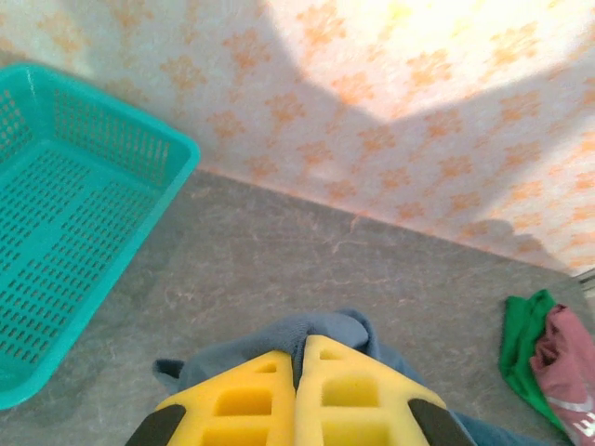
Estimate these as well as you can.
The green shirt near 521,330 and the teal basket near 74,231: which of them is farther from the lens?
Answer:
green shirt
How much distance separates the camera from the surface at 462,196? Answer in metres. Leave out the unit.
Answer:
0.630
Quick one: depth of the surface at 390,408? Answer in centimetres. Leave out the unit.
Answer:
6.1
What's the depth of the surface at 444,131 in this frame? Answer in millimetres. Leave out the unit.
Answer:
520
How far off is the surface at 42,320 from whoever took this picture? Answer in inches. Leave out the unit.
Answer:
16.2
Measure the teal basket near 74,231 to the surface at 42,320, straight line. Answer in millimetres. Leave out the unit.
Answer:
118
